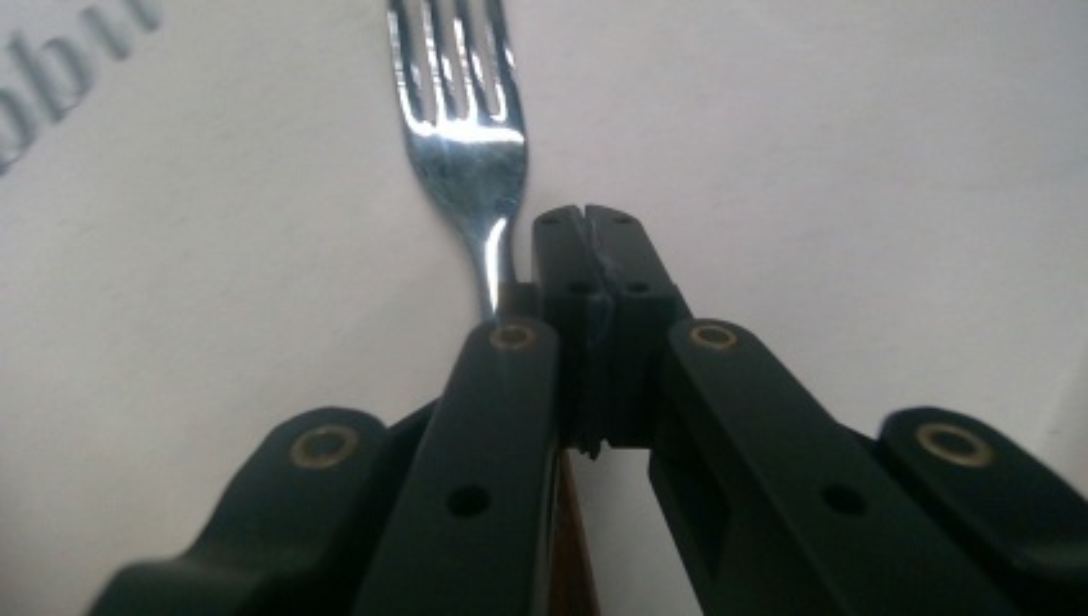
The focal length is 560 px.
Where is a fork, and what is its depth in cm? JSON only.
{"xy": [465, 132], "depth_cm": 11.4}
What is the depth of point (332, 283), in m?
0.107
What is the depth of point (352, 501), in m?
0.055
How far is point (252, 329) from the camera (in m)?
0.104
